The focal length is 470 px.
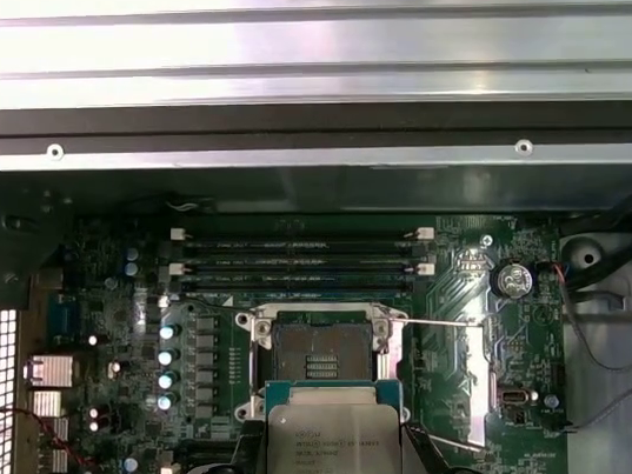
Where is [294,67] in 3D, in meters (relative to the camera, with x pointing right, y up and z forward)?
(-0.014, 0.114, 0.316)

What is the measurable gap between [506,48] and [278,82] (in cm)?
15.3

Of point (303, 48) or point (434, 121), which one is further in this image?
point (303, 48)

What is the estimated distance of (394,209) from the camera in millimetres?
282

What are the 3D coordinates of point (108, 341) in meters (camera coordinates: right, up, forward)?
(-0.126, -0.064, 0.277)

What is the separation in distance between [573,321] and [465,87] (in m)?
0.163

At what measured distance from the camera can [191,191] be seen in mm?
244

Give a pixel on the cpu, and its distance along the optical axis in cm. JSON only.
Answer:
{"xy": [332, 434], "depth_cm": 14.9}

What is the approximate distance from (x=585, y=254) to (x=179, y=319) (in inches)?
10.07

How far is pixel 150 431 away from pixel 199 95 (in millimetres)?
217

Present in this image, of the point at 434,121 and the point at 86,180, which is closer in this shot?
the point at 434,121

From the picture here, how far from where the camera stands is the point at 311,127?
5.34 inches

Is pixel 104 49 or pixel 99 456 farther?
pixel 104 49

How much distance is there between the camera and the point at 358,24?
1.048ft

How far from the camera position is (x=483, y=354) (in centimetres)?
22.4

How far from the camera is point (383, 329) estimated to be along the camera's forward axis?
270mm

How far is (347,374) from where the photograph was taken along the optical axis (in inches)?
10.69

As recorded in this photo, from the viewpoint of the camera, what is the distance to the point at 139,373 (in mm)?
275
